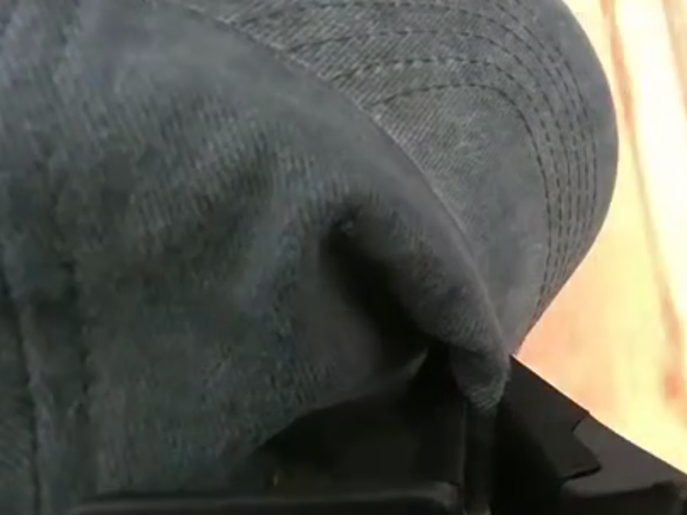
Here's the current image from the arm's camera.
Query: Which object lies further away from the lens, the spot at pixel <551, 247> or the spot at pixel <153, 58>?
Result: The spot at pixel <551, 247>
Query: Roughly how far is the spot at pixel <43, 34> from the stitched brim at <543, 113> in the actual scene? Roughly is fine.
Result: 8 centimetres
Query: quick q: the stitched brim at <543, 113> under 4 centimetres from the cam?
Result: No
